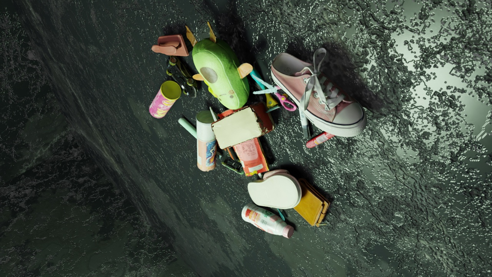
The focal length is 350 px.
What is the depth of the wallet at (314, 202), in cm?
99.2
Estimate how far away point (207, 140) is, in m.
1.15
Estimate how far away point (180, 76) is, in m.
1.10
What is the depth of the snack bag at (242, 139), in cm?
104.4
